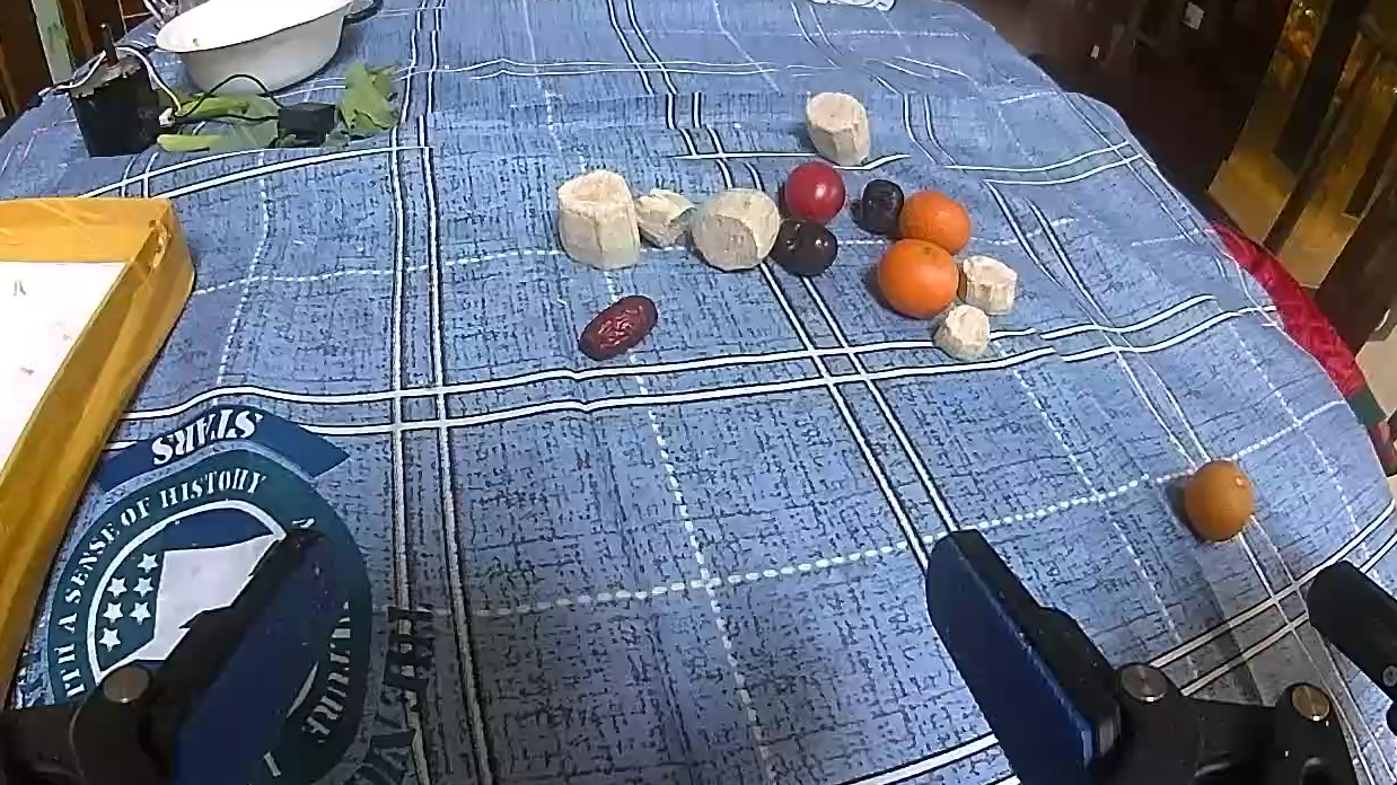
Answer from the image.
The physical width of the tan chunk at (596, 218) comes out to 3.1 centimetres.
The yellow tray at (120, 335) sits 20.3 centimetres from the camera.
Of the tan chunk at (596, 218) and the red tomato at (815, 187), the one farther from the camera is the red tomato.
